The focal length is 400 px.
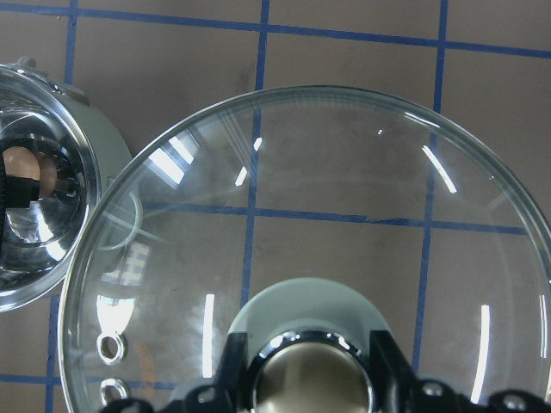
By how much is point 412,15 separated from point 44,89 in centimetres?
44.5

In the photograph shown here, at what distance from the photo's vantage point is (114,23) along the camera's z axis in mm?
503

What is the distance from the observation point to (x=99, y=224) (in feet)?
0.65

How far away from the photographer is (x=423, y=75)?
1.714 ft

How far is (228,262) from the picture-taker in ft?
1.17

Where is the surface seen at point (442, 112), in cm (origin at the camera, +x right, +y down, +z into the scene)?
(21.3, -12.1, 52.6)

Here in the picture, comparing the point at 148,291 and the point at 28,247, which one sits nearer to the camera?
the point at 148,291

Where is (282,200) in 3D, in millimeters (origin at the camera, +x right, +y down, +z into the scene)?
(3, -5, 496)

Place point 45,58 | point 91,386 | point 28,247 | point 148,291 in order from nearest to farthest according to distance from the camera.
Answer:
1. point 91,386
2. point 148,291
3. point 28,247
4. point 45,58

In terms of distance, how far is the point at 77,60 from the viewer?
503 millimetres

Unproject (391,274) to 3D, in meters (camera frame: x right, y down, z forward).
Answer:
(0.147, 0.095, 0.530)

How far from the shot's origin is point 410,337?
534 mm

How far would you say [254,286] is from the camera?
493mm

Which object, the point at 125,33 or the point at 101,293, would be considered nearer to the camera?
the point at 101,293

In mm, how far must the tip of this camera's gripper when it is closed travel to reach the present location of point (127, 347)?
114

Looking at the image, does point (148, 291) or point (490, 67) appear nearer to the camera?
point (148, 291)

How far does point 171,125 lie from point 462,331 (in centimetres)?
45.3

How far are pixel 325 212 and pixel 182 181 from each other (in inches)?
12.39

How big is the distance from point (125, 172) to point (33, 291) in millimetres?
274

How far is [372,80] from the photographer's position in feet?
1.71

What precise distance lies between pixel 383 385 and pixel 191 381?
0.16 metres

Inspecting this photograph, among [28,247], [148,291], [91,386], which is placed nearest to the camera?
[91,386]

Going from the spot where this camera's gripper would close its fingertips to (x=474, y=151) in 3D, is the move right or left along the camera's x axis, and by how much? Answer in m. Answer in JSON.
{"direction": "right", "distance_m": 0.083}

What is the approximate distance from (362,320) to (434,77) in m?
0.46

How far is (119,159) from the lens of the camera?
0.43 metres

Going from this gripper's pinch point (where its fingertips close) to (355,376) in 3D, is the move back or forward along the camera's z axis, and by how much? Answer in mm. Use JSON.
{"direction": "back", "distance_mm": 30}

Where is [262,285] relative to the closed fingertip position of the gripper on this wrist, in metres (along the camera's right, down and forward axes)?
(-0.034, 0.044, 0.347)
